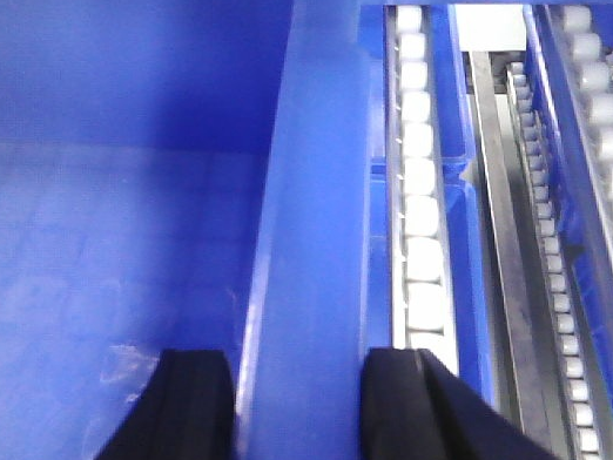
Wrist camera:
depth from camera for pixel <262, 182>
(in cm) Format: JSON
=> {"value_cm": 33.4}
depth from camera for pixel <195, 428>
(in cm) Format: JSON
=> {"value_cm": 8.8}
How far back is pixel <610, 115> relative to pixel <362, 393>, as seen by the camera? (in cm) Format: JSON
=> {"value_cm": 37.2}
Is pixel <103, 95> further back in the scene than pixel <383, 412>? Format: JSON
=> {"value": true}
Kindly provide the distance between pixel <383, 412> and pixel <362, 393>. (in cm) Format: JSON
=> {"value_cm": 0.9}
